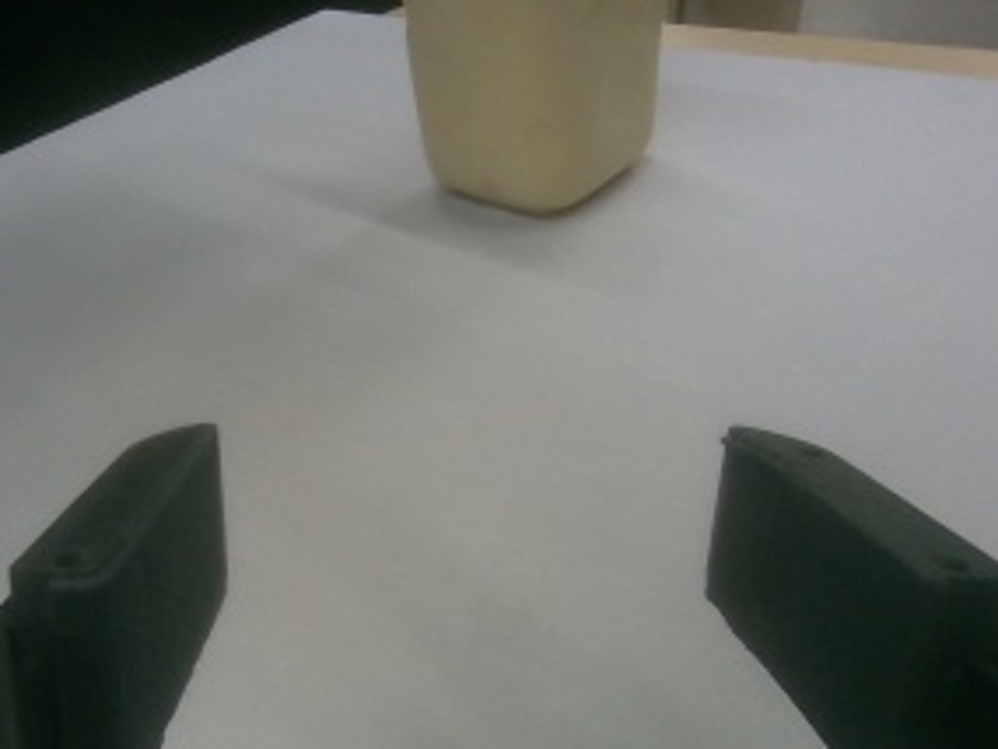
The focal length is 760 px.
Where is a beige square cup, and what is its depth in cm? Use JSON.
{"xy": [530, 68], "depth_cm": 27.8}
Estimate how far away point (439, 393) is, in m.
0.25
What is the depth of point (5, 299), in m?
0.35
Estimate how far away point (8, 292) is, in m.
0.35
